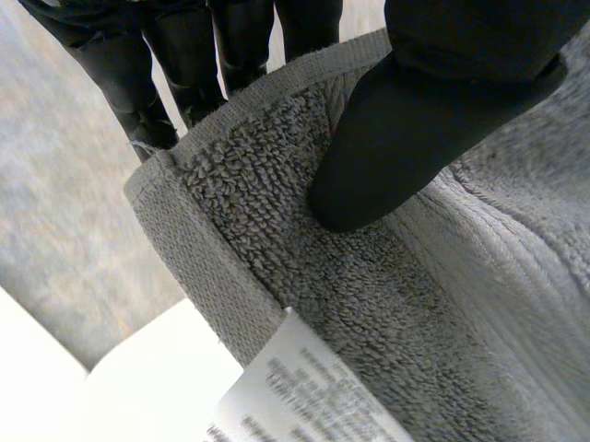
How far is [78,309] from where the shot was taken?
59.7cm

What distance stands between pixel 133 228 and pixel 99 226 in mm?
51

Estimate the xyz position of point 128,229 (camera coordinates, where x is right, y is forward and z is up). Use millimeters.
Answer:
(-277, 597, -9)

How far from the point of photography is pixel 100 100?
54.9cm

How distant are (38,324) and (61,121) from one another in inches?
12.61

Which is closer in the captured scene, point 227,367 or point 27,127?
point 227,367

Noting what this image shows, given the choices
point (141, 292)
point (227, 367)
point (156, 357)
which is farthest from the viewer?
point (141, 292)

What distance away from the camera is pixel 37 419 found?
451 mm

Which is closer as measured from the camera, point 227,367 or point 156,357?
point 227,367

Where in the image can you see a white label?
(295,396)

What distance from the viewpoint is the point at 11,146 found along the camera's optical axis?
526 millimetres

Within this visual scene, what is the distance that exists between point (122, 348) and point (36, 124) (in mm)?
378

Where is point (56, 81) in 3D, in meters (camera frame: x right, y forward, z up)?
(-0.351, 0.526, 0.210)

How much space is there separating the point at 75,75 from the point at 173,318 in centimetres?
40.5

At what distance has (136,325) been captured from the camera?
63.1 cm

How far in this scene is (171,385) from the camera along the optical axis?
444mm

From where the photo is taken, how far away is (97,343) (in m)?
0.616

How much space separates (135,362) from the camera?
0.542 m
